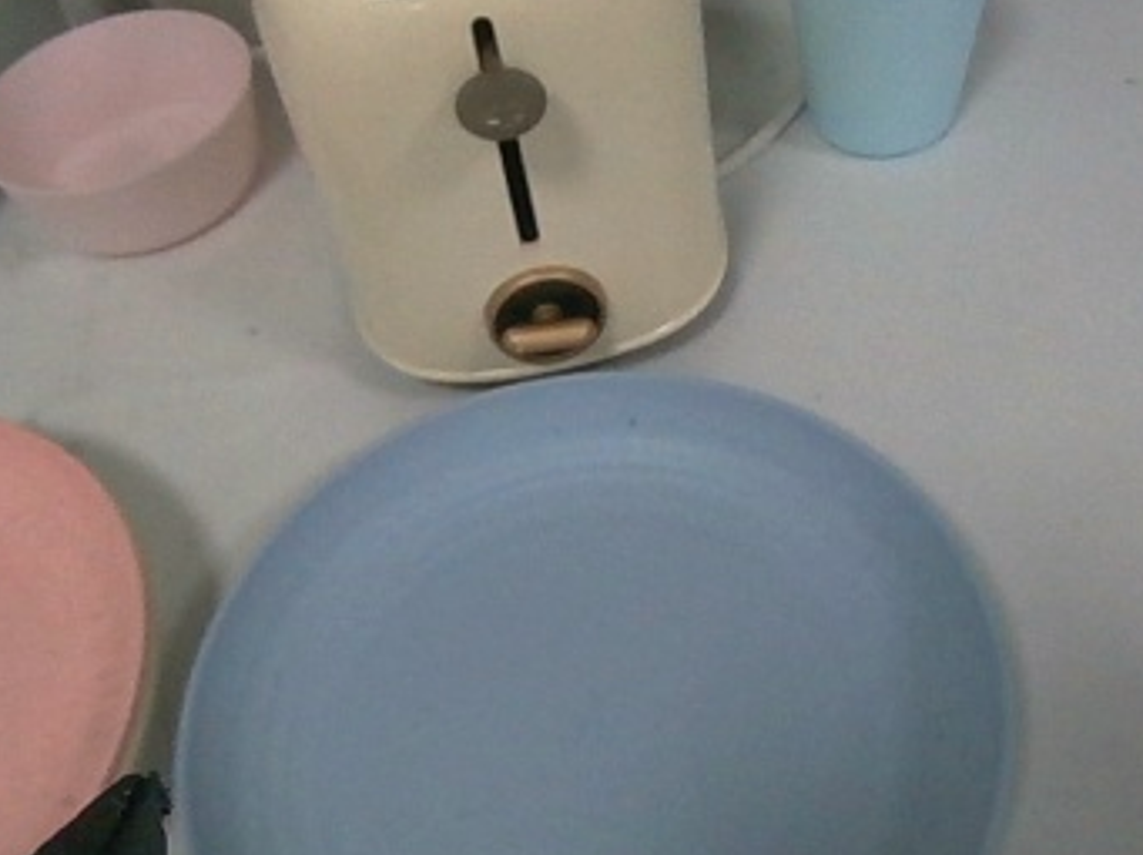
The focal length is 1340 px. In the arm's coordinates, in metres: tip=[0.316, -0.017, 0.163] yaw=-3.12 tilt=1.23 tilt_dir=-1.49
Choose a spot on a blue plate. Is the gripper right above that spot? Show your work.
Blue plate: at (598, 732)
Spot straight below the gripper: below the image
Gap right in the image ≈ -0.030 m
Gap up in the image ≈ 0.142 m
Image right, in the arm's axes = (cos(yaw), sin(yaw)) = (cos(-3.12), sin(-3.12)) = (-1.000, -0.022)
Image up, in the arm's axes = (-sin(yaw), cos(yaw)) = (0.022, -1.000)
Move = gap right × image right + gap up × image up = -0.030 × (-1.000, -0.022) + 0.142 × (0.022, -1.000) = (0.033, -0.141) m
Goal = tip + move = (0.316, -0.017) + (0.033, -0.141) = (0.349, -0.158) m
Distance to move = √(0.033² + (-0.141)²) = 0.145 m
Lined up (within 0.02 m)? 0.145 ≥ 0.02, so no
